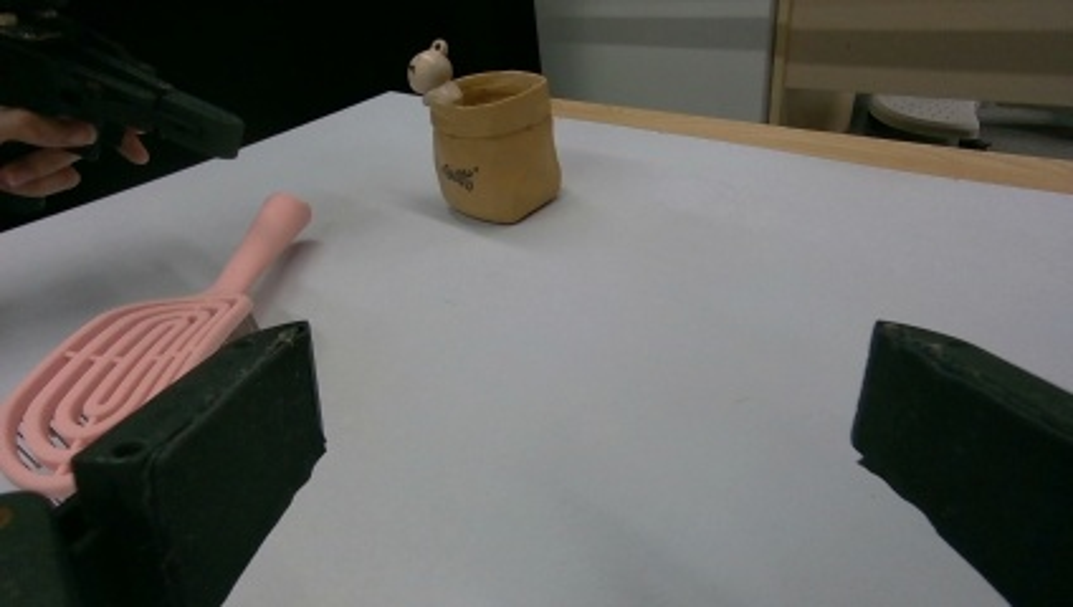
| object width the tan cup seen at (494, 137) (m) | 0.07 |
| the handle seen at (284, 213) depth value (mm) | 347 |
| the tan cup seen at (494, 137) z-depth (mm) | 317 |
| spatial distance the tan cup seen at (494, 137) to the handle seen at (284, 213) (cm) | 14 |
